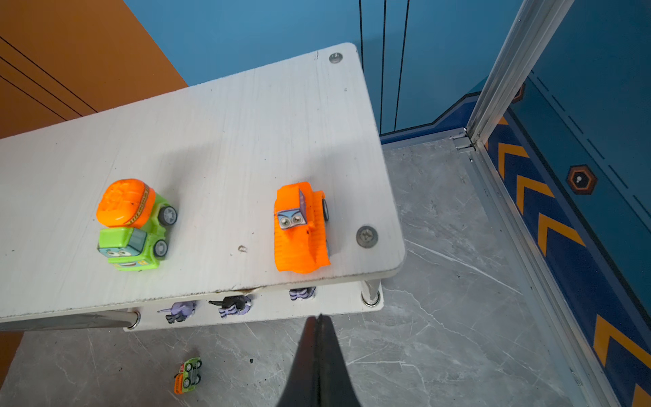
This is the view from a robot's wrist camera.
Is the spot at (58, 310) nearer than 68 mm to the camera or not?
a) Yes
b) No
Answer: b
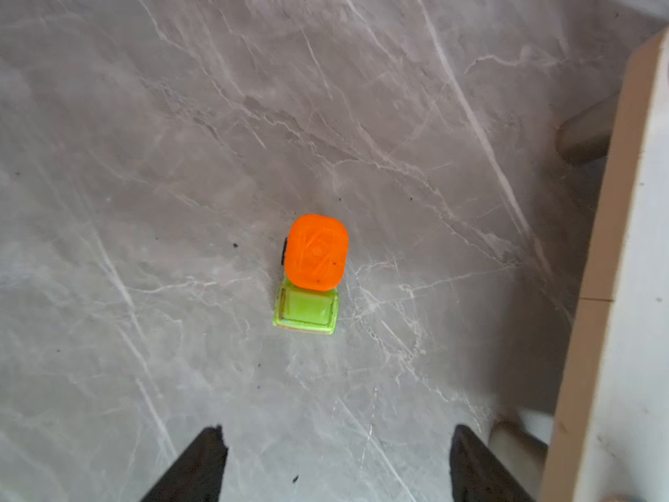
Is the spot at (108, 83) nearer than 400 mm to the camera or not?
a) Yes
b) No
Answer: a
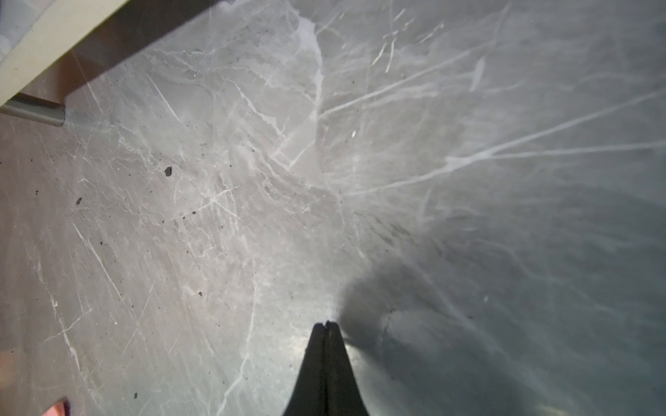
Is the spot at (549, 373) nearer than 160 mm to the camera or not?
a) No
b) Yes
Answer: b
